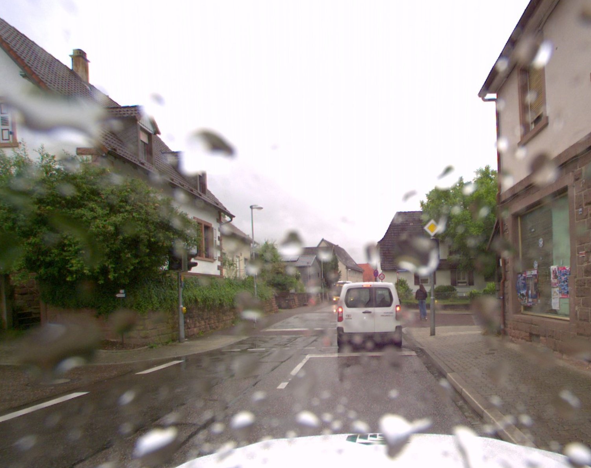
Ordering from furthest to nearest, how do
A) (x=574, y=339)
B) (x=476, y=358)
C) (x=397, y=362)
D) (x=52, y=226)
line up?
(x=52, y=226) → (x=397, y=362) → (x=476, y=358) → (x=574, y=339)

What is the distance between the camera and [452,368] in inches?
242

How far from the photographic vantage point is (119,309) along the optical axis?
12079 mm

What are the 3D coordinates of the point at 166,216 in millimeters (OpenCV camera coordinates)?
(-3395, -385, 11656)

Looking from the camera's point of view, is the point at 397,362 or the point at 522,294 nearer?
the point at 397,362

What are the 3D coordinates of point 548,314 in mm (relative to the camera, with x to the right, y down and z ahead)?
(5206, 1594, 6900)

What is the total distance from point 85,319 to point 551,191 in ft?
41.8

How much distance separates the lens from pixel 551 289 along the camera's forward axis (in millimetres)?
6830

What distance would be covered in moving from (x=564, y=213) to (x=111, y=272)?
10.6 metres

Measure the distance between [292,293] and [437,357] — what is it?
94.9 ft

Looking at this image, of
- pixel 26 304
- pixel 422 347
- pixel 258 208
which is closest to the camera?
pixel 422 347

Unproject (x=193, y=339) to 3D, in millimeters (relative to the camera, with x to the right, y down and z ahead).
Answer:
(-3438, 3701, 14008)

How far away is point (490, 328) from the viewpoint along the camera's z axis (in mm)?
10294

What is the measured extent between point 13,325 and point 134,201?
532 centimetres

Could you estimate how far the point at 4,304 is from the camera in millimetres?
12888

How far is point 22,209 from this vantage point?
36.3 ft

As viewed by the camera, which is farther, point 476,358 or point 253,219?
point 253,219

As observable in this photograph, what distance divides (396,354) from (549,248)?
4.41 metres

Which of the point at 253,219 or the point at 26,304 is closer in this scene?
the point at 26,304

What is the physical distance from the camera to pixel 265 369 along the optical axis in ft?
24.7

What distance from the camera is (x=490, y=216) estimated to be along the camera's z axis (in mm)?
26300

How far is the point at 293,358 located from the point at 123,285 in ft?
20.1

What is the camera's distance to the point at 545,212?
7.33 meters
